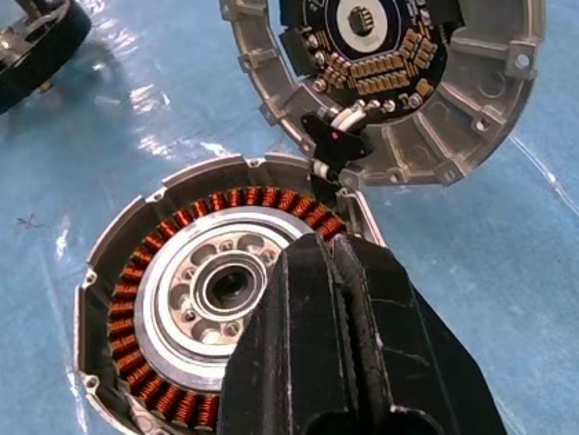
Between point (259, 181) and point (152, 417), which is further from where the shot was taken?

Point (259, 181).

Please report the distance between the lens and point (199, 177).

18.4 cm.

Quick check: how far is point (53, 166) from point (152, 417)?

15.4 cm.

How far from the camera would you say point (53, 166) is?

25.7 cm.

